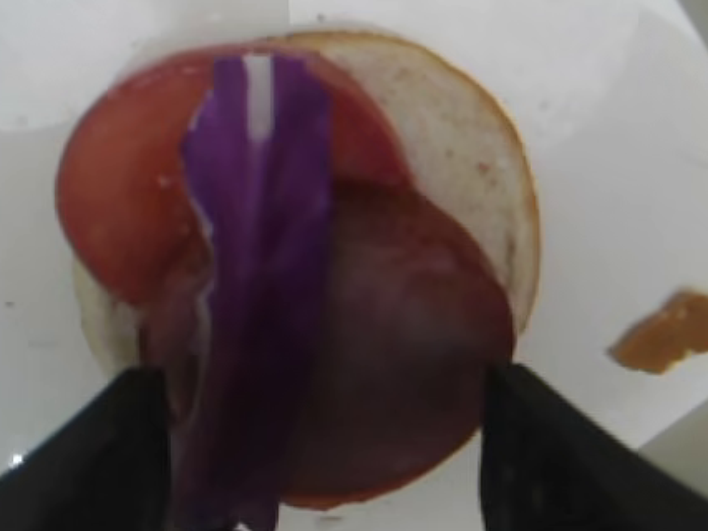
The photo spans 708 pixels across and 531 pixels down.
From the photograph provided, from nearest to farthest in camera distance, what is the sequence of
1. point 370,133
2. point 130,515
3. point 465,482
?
point 130,515, point 370,133, point 465,482

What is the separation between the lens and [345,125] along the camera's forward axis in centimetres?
12.5

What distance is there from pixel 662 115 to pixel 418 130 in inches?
2.07

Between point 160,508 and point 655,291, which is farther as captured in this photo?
point 655,291

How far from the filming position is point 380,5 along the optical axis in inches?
5.67

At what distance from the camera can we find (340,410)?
0.135 meters

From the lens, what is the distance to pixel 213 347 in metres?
0.125

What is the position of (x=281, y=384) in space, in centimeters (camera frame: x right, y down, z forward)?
(-1.1, 1.8, 12.6)

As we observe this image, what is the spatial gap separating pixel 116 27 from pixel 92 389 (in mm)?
73

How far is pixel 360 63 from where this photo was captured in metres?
0.134

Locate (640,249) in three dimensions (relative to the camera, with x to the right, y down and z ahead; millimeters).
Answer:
(59, -3, 170)

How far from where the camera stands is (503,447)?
0.358ft

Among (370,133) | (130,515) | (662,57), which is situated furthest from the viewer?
(662,57)

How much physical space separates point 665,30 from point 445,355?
0.075 metres

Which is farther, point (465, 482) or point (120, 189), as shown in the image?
point (465, 482)

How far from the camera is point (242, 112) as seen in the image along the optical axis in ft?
0.360

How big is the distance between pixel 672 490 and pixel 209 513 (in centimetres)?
8.2

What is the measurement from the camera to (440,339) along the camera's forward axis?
5.16 inches

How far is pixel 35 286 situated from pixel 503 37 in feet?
0.328

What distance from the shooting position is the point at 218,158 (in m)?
0.111

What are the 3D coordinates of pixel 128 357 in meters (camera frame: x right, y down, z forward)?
(-0.040, 0.016, 0.144)

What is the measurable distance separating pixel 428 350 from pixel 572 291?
0.173ft

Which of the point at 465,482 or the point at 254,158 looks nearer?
the point at 254,158
